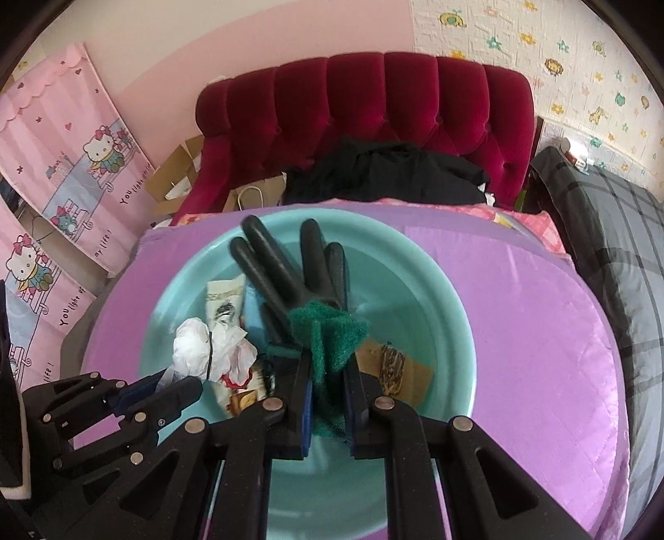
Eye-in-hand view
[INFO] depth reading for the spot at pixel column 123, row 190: 92 centimeters
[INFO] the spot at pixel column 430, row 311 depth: 18 centimeters
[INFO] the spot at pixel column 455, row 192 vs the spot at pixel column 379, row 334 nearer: The spot at pixel column 379, row 334
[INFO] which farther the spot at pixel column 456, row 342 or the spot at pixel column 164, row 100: The spot at pixel column 164, row 100
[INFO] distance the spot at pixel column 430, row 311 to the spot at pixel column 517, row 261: 19 centimeters
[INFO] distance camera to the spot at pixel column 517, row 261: 25 centimeters
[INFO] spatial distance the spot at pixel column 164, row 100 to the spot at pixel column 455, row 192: 129 centimeters
